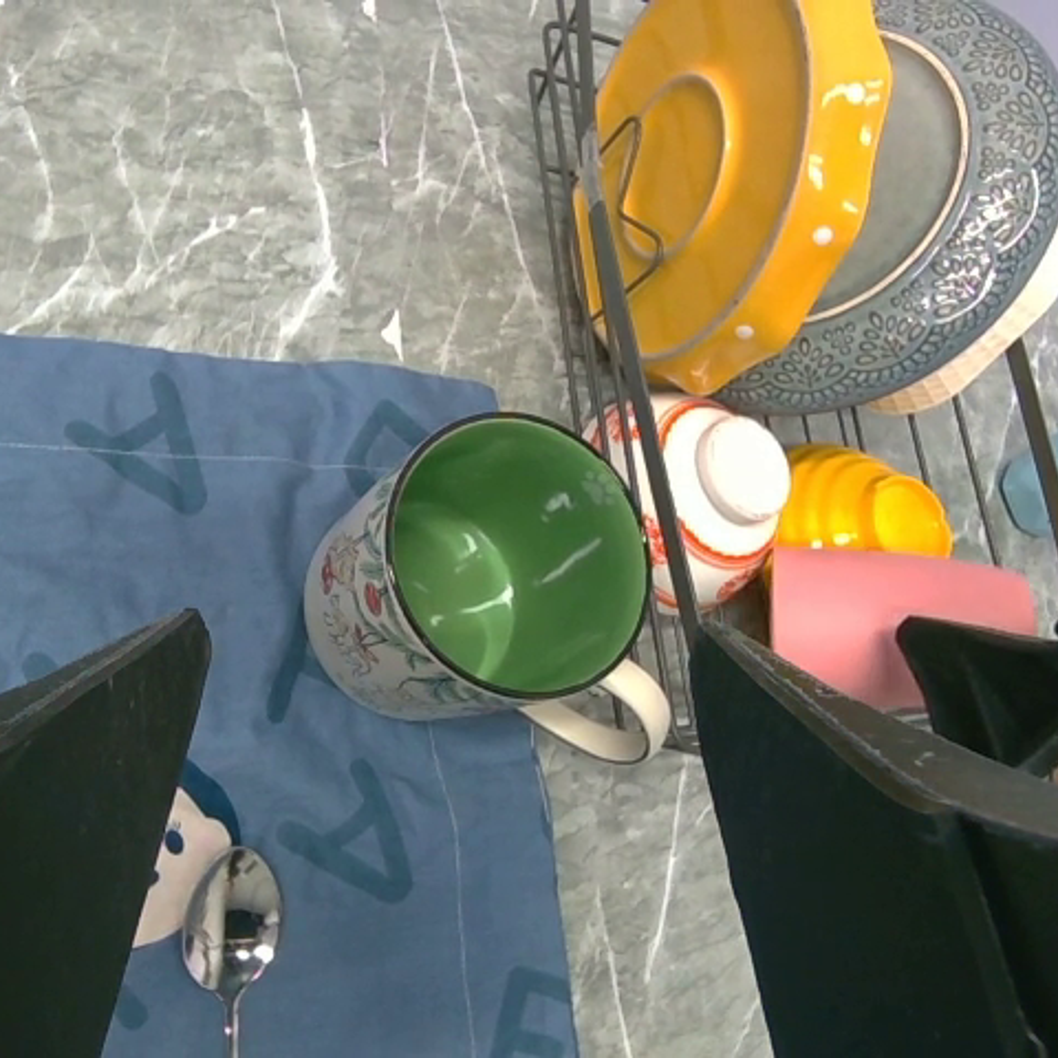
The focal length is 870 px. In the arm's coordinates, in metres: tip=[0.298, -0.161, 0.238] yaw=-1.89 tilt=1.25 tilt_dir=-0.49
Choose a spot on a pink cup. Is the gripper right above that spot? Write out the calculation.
Pink cup: pixel (843, 605)
Where the gripper would land: (210, 739)
Error right in the picture ≈ 0.241 m
Error up in the picture ≈ 0.062 m
Picture right, in the arm's axes = (cos(yaw), sin(yaw)) = (cos(-1.89), sin(-1.89)) = (-0.314, -0.949)
Picture up, in the arm's axes = (-sin(yaw), cos(yaw)) = (0.949, -0.314)
Move = error right * picture right + error up * picture up = 0.241 * (-0.314, -0.949) + 0.062 * (0.949, -0.314) = (-0.017, -0.248) m
Goal = tip + move = (0.298, -0.161) + (-0.017, -0.248) = (0.281, -0.409) m
Distance to move = sqrt((-0.017)^2 + (-0.248)^2) = 0.249 m
Lined up (within 0.02 m)? 0.249 >= 0.02, so no
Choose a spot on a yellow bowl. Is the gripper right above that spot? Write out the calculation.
Yellow bowl: pixel (754, 100)
Where the gripper would land: (210, 739)
Error right in the picture ≈ 0.153 m
Error up in the picture ≈ 0.243 m
Picture right, in the arm's axes = (cos(yaw), sin(yaw)) = (cos(-1.89), sin(-1.89)) = (-0.314, -0.949)
Picture up, in the arm's axes = (-sin(yaw), cos(yaw)) = (0.949, -0.314)
Move = error right * picture right + error up * picture up = 0.153 * (-0.314, -0.949) + 0.243 * (0.949, -0.314) = (0.183, -0.221) m
Goal = tip + move = (0.298, -0.161) + (0.183, -0.221) = (0.481, -0.382) m
Distance to move = sqrt(0.183^2 + (-0.221)^2) = 0.287 m
Lined up (within 0.02 m)? 0.287 >= 0.02, so no
